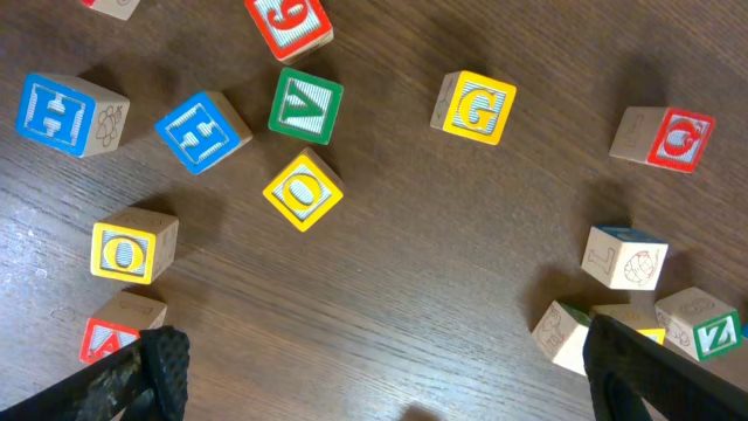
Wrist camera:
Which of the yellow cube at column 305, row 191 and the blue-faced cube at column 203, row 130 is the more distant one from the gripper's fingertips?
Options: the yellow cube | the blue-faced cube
the blue-faced cube
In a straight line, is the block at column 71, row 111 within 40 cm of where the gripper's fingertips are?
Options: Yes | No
Yes
